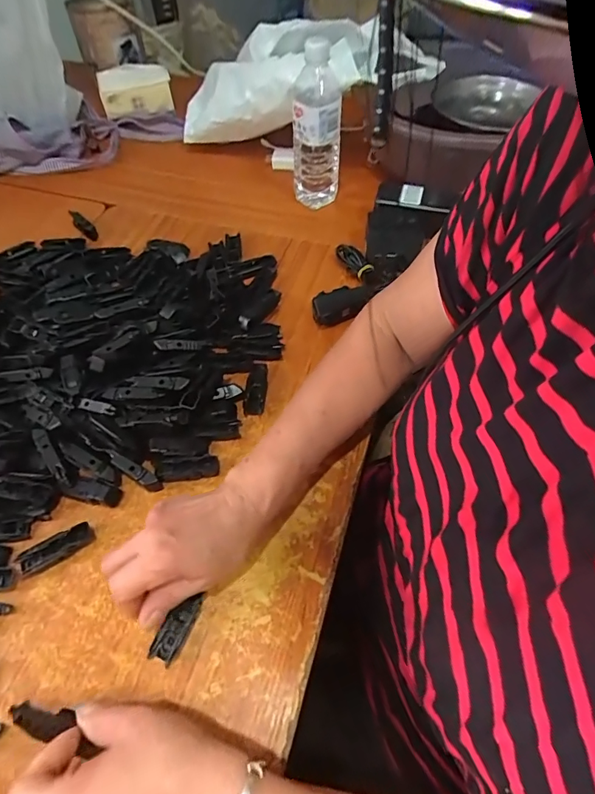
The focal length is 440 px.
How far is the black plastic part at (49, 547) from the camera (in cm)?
40.7
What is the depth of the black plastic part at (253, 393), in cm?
50.1
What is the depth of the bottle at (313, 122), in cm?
62.6
